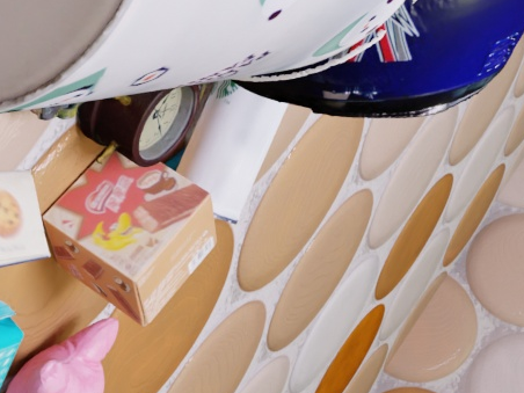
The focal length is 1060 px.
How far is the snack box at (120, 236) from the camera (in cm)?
82.5
